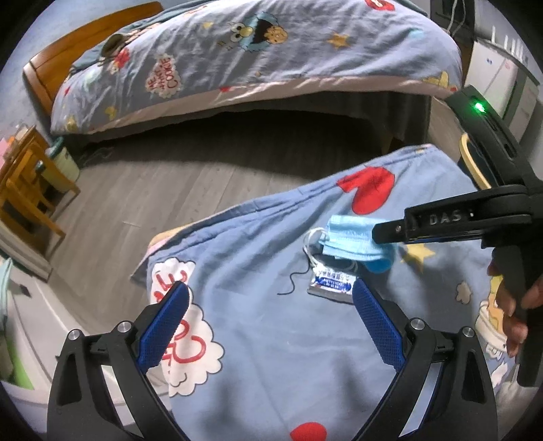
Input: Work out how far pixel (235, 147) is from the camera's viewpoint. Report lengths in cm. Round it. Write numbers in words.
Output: sixty-eight centimetres
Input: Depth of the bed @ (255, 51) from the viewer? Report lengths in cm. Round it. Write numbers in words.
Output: thirty-nine centimetres
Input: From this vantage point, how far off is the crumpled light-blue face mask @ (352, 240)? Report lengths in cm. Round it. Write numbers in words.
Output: nineteen centimetres
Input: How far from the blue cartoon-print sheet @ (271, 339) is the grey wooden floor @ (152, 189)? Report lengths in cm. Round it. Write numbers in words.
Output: sixty-six centimetres
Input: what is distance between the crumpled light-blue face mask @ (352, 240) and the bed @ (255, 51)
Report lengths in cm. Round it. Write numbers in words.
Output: fifty centimetres
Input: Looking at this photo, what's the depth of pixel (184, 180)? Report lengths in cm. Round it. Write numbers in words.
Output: sixty-four centimetres
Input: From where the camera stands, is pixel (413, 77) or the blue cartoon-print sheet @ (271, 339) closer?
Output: the blue cartoon-print sheet @ (271, 339)
